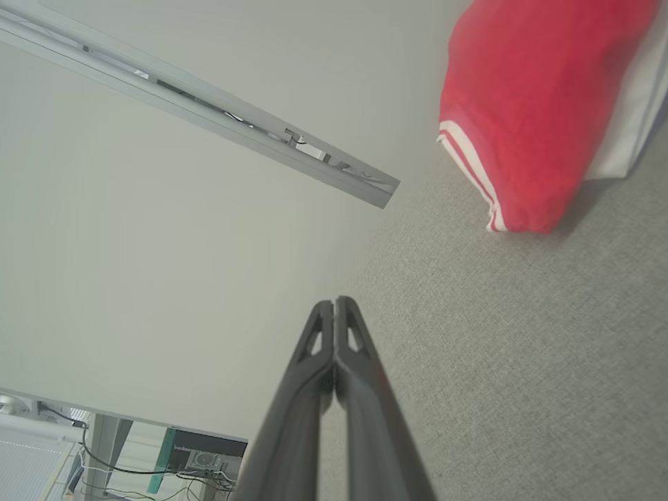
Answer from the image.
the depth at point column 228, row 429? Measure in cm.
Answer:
108.9 cm
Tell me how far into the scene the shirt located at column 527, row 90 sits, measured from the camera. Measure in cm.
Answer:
18.9 cm
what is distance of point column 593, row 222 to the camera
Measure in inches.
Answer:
6.6 in
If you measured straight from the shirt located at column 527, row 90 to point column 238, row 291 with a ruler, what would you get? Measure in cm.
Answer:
76.1 cm
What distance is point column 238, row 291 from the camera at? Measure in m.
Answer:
0.844 m
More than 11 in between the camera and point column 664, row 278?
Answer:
No
